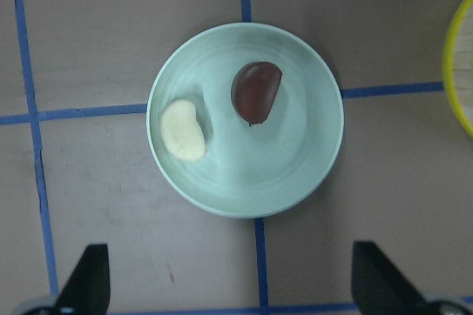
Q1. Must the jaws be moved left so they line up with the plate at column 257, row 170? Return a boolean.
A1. False

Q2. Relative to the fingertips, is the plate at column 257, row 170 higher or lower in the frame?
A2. Higher.

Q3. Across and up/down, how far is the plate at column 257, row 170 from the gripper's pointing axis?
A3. Right: 5.4 cm, down: 3.9 cm.

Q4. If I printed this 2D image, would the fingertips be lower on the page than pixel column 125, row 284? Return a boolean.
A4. False.

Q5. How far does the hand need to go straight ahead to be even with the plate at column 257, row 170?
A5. 27.6 cm.

